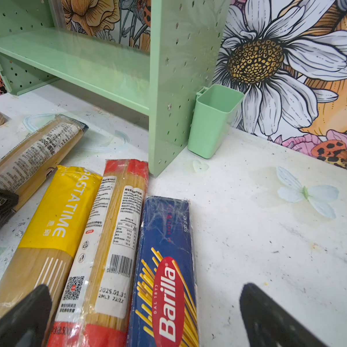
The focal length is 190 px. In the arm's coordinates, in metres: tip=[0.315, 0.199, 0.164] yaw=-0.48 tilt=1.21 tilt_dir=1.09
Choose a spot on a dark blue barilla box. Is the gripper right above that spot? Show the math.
Dark blue barilla box: at (164, 240)
Spot straight below the gripper: (142, 333)
Gap right in the image ≈ 0.028 m
Gap up in the image ≈ 0.085 m
Image right, in the arm's axes = (cos(yaw), sin(yaw)) = (cos(-0.48), sin(-0.48)) = (0.887, -0.462)
Image up, in the arm's axes = (-sin(yaw), cos(yaw)) = (0.462, 0.887)
Move = gap right × image right + gap up × image up = 0.028 × (0.887, -0.462) + 0.085 × (0.462, 0.887) = (0.064, 0.062) m
New position = tip + move = (0.315, 0.199) + (0.064, 0.062) = (0.379, 0.261) m
Length of the move = √(0.064² + 0.062²) = 0.089 m
Lined up (within 0.02 m)? 0.089 ≥ 0.02, so no
